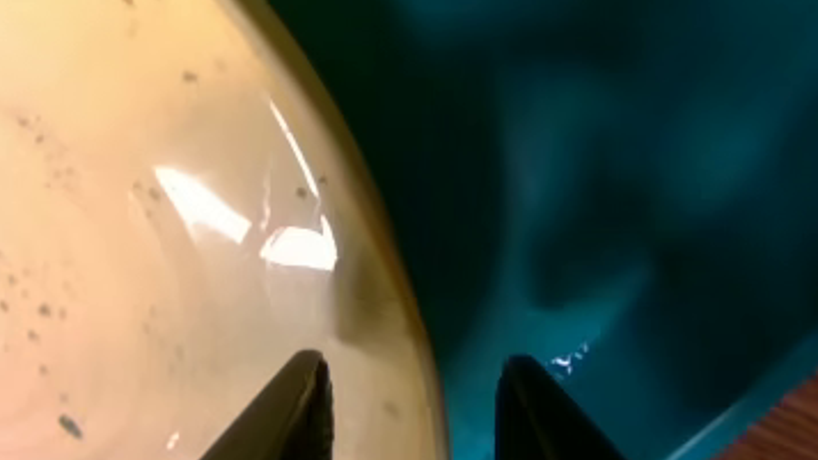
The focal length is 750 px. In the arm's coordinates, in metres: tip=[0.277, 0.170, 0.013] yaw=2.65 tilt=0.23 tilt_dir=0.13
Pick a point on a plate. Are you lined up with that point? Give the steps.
Plate: pixel (33, 211)
Spot straight below the gripper: (415, 365)
Error right in the image ≈ -0.053 m
Error up in the image ≈ 0.017 m
Image right, in the arm's axes = (cos(yaw), sin(yaw)) = (cos(2.65), sin(2.65)) = (-0.882, 0.472)
Image up, in the arm's axes = (-sin(yaw), cos(yaw)) = (-0.472, -0.882)
Move = error right × image right + error up × image up = -0.053 × (-0.882, 0.472) + 0.017 × (-0.472, -0.882) = (0.039, -0.040) m
Target = tip + move = (0.277, 0.170) + (0.039, -0.040) = (0.316, 0.130) m
Length of the move = √(0.039² + (-0.040)²) = 0.056 m
Lined up (within 0.02 m)? 0.056 ≥ 0.02, so no
